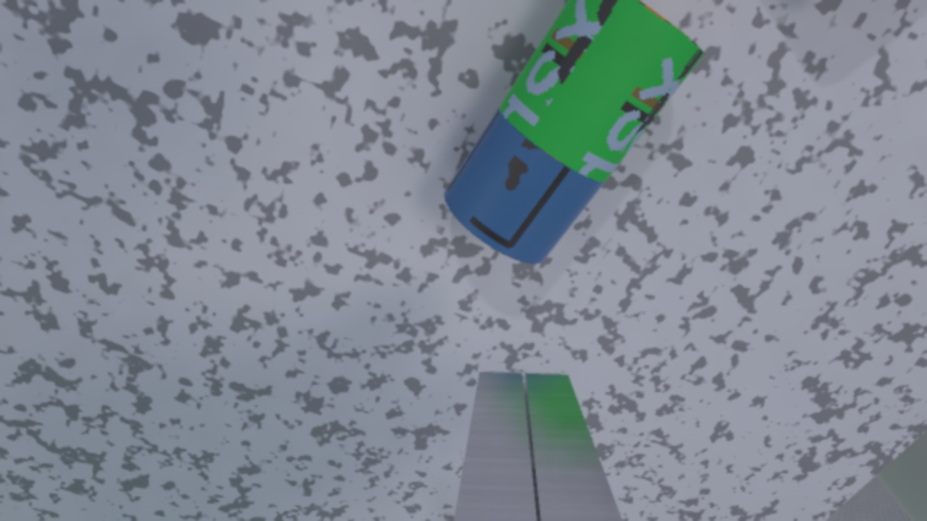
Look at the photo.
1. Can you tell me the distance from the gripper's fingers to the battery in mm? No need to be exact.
Approximately 45 millimetres.
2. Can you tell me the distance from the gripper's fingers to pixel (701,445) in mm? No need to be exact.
Approximately 112 millimetres.
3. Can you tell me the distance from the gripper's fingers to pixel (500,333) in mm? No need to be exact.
Approximately 58 millimetres.
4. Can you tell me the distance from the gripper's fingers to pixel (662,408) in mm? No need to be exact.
Approximately 93 millimetres.
